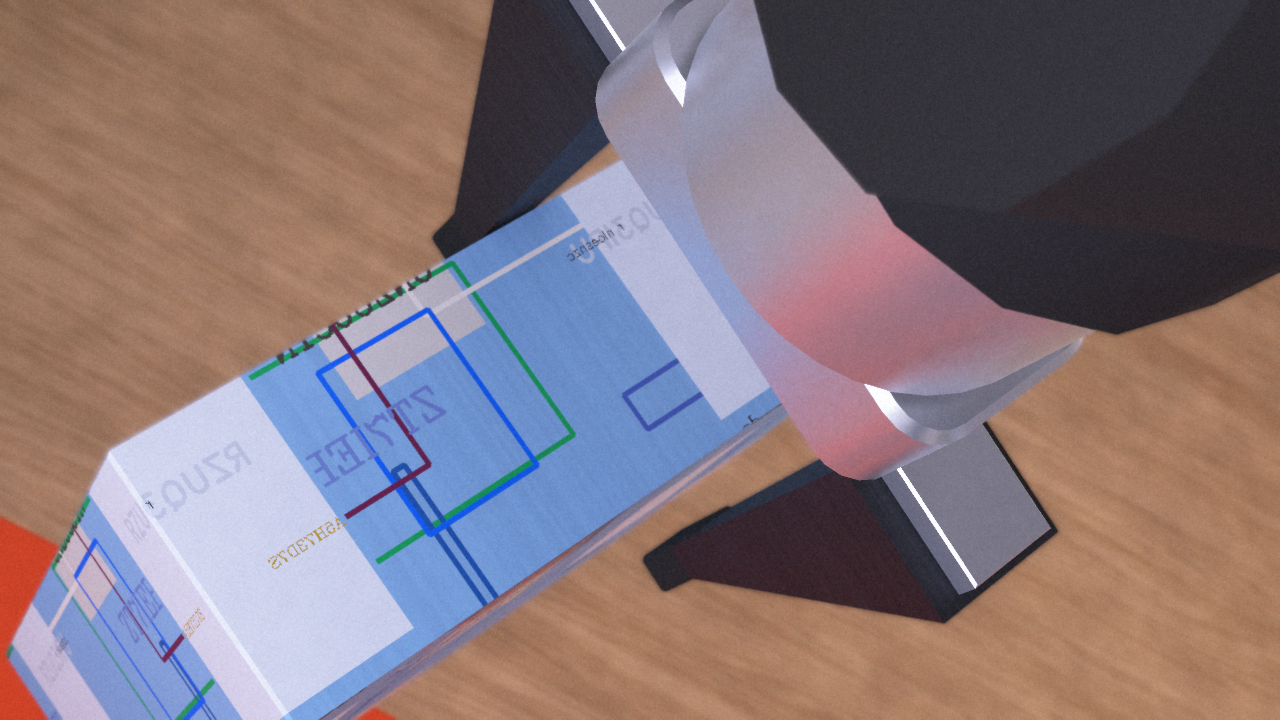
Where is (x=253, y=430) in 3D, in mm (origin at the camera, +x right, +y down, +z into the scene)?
(-71, 13, 390)

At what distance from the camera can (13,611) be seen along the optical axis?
2.286 ft

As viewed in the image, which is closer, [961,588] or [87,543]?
[961,588]

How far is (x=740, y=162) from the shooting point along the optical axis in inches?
12.07

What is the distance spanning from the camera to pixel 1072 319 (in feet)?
0.934

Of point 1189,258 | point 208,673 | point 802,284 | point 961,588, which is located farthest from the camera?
point 208,673

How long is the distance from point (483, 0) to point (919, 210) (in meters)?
1.970

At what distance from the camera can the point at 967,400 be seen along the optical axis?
334 mm

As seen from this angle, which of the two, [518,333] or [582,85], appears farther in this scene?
[518,333]

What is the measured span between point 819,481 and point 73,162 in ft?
5.259

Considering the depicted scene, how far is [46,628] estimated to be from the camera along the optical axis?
0.466 m

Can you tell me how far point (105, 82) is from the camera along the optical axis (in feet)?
6.334

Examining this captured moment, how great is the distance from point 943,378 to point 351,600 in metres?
0.125

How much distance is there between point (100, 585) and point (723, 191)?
174 millimetres

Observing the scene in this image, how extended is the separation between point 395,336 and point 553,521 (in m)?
0.046

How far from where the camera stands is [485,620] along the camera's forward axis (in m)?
0.480

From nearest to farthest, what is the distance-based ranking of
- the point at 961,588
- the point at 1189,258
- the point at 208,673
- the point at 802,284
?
1. the point at 1189,258
2. the point at 802,284
3. the point at 961,588
4. the point at 208,673

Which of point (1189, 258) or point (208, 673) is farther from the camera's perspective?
point (208, 673)

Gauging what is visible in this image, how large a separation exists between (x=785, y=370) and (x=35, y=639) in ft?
0.709

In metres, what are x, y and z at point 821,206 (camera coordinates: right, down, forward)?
(0.025, -0.021, 0.294)

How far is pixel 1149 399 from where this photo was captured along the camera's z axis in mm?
2340

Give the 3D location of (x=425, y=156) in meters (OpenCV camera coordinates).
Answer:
(-0.206, -0.196, 2.055)

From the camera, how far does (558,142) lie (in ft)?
1.250
